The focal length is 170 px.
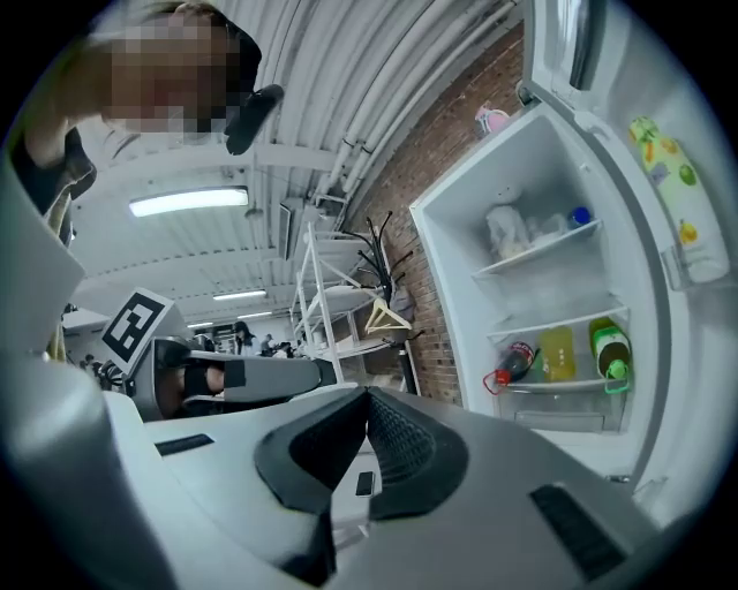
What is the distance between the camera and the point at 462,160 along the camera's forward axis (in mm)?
337

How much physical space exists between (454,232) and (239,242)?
3.15 m

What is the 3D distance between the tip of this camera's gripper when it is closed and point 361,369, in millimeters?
2257

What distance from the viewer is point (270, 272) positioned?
11.456 feet

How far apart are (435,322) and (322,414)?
1.22 m

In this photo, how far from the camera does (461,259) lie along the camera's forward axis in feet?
1.71

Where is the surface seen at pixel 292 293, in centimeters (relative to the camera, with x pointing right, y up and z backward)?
(-174.1, 17.1, -376.5)

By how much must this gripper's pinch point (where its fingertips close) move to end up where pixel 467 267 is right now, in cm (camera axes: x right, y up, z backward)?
(33.2, 16.2, -41.9)

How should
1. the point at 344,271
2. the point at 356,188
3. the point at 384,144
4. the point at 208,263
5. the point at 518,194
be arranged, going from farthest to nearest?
1. the point at 208,263
2. the point at 344,271
3. the point at 356,188
4. the point at 384,144
5. the point at 518,194

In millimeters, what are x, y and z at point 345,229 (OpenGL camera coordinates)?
(-325, 975, -2281)

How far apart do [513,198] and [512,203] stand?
23 mm

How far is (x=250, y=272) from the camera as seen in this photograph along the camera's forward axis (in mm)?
3243

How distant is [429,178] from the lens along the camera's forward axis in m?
1.03

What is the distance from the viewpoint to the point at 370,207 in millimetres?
1687

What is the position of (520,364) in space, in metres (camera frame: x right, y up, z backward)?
(0.463, -0.195, -0.415)

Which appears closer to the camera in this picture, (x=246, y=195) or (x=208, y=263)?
(x=246, y=195)

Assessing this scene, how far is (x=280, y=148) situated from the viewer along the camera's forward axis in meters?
1.20

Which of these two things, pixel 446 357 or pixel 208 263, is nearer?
pixel 446 357

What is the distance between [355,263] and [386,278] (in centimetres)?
106.2

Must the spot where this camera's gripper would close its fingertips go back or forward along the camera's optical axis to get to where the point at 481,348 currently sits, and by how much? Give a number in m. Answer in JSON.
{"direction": "forward", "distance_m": 0.360}

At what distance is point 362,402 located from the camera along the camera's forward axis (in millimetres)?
95

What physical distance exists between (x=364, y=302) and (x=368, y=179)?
4.284ft

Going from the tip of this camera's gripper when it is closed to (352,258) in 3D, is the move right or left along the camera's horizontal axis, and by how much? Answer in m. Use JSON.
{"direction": "left", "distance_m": 0.165}

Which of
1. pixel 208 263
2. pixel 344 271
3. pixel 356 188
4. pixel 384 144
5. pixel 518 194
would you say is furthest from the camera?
pixel 208 263

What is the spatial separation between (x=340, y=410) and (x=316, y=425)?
0.71 inches

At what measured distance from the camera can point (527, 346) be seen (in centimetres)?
45.7

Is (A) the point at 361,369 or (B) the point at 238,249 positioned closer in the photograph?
(A) the point at 361,369
